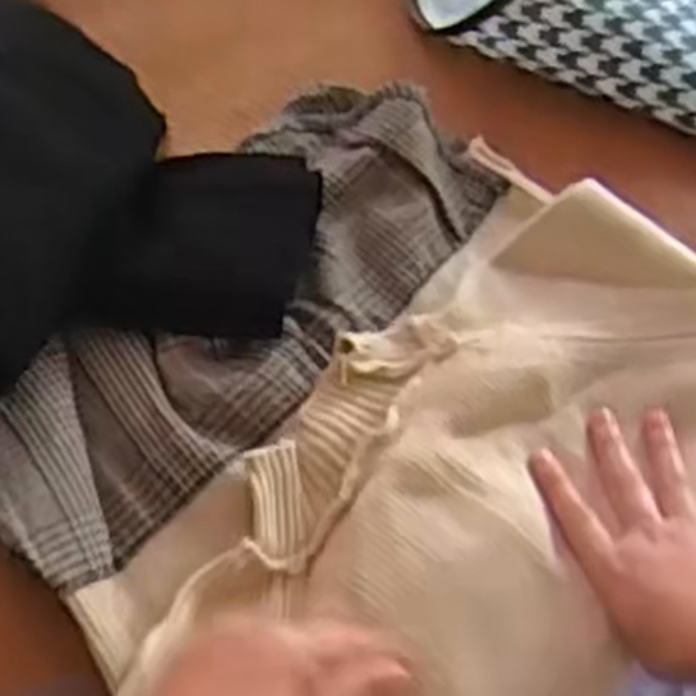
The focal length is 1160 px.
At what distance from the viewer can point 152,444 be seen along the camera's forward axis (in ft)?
2.078

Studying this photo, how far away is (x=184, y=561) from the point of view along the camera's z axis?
60.7cm

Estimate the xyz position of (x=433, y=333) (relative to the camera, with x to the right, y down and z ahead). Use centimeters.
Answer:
(4.8, -0.8, 65.4)

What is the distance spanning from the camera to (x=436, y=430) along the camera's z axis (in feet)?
2.071

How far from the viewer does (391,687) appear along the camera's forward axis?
1.642ft

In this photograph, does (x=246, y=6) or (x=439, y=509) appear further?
(x=246, y=6)

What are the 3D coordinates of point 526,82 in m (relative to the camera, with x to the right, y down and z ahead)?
(0.119, -0.177, 0.782)

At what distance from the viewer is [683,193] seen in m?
0.755

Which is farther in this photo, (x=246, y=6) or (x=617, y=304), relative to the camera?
(x=246, y=6)

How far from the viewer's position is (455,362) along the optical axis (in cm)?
64.7

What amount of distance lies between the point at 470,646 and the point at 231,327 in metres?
0.229

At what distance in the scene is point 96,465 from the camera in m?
0.633

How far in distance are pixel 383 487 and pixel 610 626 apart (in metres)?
0.135

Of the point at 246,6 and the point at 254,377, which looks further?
the point at 246,6

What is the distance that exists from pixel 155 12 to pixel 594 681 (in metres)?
0.532

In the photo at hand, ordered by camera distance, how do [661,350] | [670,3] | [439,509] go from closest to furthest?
1. [439,509]
2. [661,350]
3. [670,3]

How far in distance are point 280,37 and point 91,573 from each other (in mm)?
409

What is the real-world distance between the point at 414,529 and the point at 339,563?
0.043 meters

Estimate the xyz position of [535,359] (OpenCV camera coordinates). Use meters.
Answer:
(0.106, 0.007, 0.656)

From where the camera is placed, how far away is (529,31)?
0.753 metres

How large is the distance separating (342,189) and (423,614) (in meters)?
0.268

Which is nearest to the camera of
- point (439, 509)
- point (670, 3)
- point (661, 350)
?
point (439, 509)

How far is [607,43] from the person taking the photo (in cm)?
74.7
